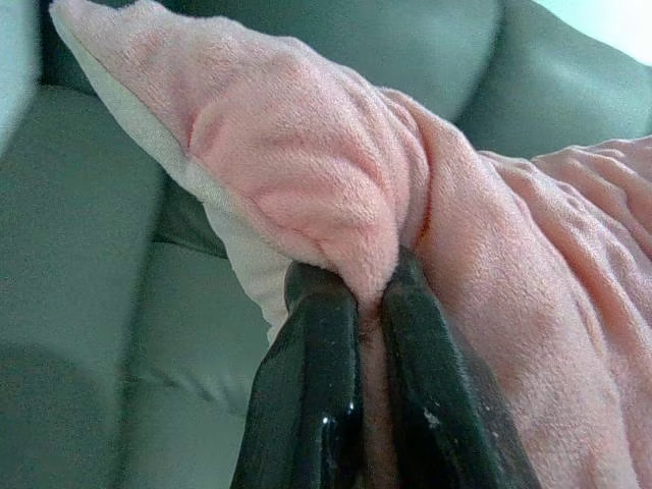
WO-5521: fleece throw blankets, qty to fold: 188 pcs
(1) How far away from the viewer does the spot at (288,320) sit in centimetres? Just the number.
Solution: 7.4
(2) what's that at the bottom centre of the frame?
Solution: It's a pair of shiny black gripper fingers.
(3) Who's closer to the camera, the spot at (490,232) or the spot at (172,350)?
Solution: spot at (490,232)
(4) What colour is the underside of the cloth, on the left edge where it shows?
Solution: It's off-white.
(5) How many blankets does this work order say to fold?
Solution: The work order says to fold 188 pcs.
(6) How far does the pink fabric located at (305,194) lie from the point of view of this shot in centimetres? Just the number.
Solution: 8.4
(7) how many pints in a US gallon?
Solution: 8 pints
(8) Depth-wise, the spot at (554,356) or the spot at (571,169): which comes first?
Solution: spot at (554,356)
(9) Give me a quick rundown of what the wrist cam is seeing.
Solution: A black two-finger gripper is pinching a fold of soft pink fabric with a pale underside. The fabric is draped over what looks like a dark grey-green padded seat or sofa. There's a bright area in the top right corner.
